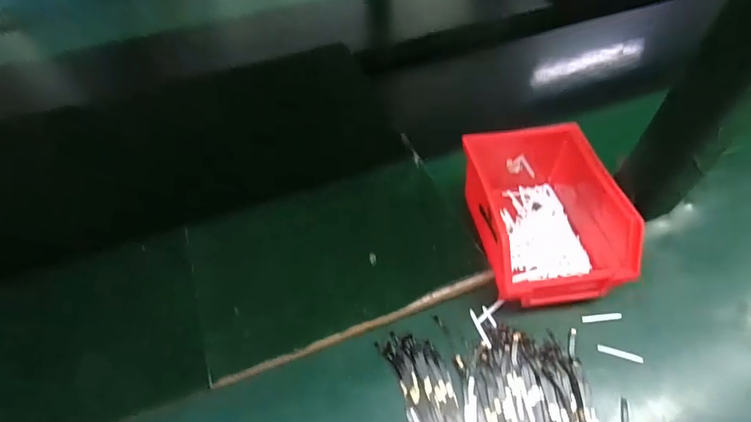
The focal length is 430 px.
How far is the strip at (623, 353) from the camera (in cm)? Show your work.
Opposite edges: (596, 347), (644, 361)
Physical size ≈ 3.8 cm
Size in the image = √((644 − 596)² + (361 − 347)²) = 50 px
Distance = focal length × physical size ÷ size in the image = 430 × 3.8 ÷ 50 = 32.7 cm
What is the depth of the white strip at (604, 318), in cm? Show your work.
Opposite edges: (581, 319), (622, 316)
Physical size ≈ 3.3 cm
Size in the image = √((622 − 581)² + (319 − 316)²) = 41 px
Distance = focal length × physical size ÷ size in the image = 430 × 3.3 ÷ 41 = 34.6 cm
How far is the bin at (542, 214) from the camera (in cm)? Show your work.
Opposite edges: (553, 124), (553, 304)
Physical size ≈ 15.6 cm
Size in the image = 304 − 124 = 180 px
Distance = focal length × physical size ÷ size in the image = 430 × 15.6 ÷ 180 = 37.3 cm
